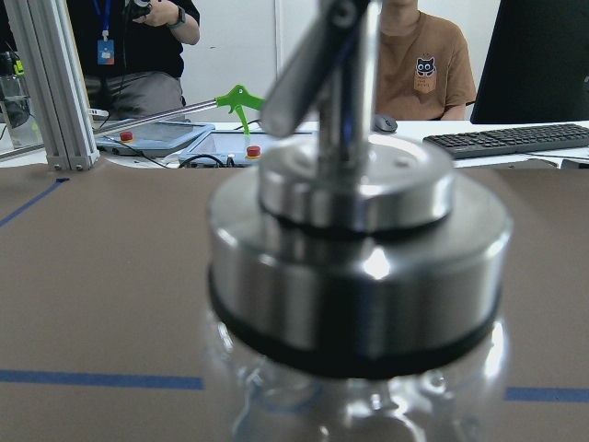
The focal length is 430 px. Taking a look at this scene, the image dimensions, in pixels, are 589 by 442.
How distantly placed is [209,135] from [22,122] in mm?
465

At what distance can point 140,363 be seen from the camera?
0.29m

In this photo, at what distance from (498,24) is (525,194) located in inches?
10.67

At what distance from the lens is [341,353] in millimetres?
229

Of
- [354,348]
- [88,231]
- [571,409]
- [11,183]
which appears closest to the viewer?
[354,348]

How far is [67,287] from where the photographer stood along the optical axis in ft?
1.22

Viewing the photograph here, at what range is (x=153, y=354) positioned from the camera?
29.8 centimetres

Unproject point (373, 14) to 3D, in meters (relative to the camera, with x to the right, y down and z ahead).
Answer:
(0.035, -0.091, 0.189)

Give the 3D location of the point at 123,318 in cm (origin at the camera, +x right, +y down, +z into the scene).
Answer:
(-13.5, 7.7, 33.4)

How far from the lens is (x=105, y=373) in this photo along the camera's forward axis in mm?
285

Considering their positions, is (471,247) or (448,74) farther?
(448,74)

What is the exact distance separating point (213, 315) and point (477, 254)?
19.6 cm

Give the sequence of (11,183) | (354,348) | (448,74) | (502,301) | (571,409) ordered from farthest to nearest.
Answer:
(448,74), (11,183), (502,301), (571,409), (354,348)

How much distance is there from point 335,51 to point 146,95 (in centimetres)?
143.9

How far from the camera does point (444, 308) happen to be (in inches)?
10.08

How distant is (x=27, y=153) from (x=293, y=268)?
36.52 inches

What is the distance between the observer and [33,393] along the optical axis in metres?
0.27

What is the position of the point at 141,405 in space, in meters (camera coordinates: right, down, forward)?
(-0.095, 0.114, 0.261)

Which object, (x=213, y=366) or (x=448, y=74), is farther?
(x=448, y=74)

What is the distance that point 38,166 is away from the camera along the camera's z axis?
0.65 meters

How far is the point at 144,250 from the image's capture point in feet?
1.40

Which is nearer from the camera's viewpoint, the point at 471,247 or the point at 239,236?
the point at 239,236

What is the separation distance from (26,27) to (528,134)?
104.9 centimetres
